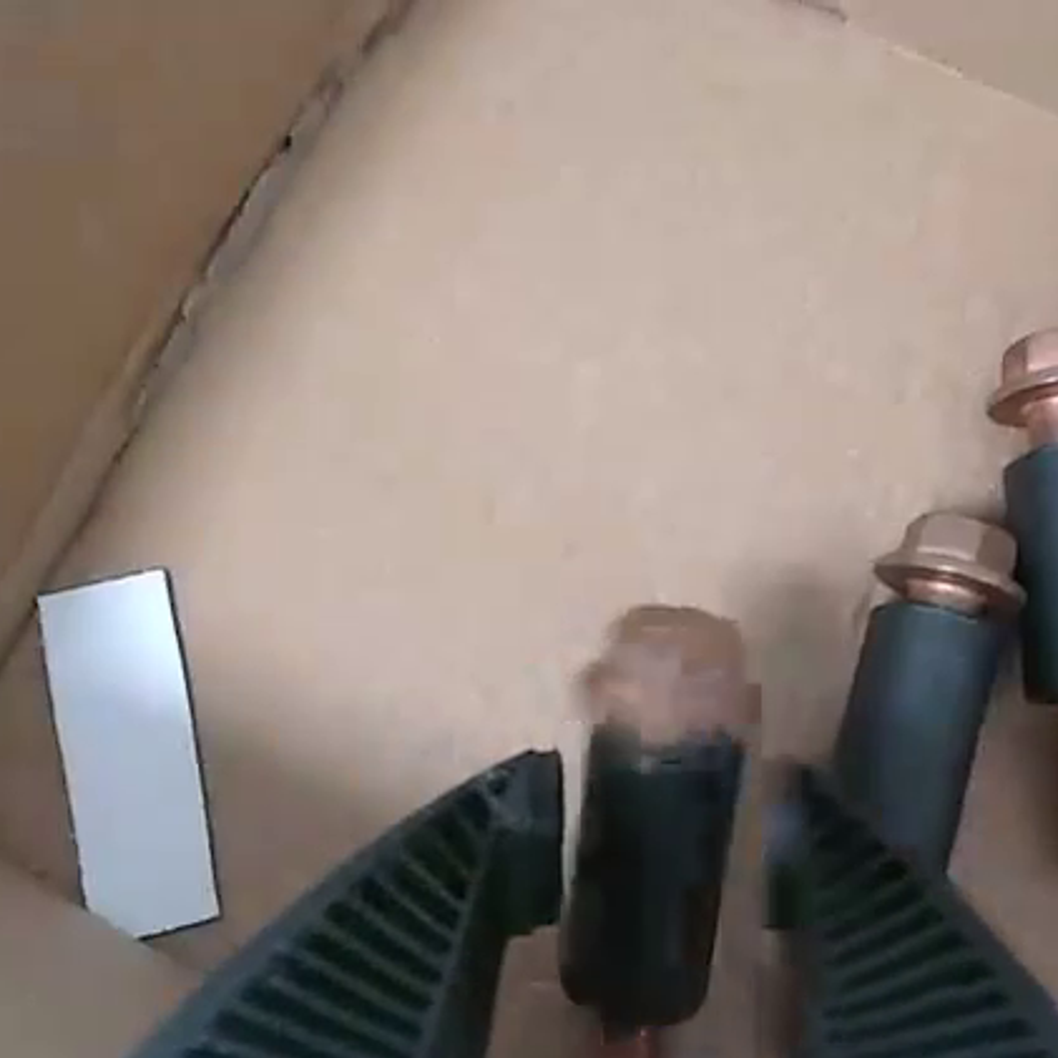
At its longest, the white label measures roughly five centimetres.
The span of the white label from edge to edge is two centimetres.
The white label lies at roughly sixteen centimetres from the camera.
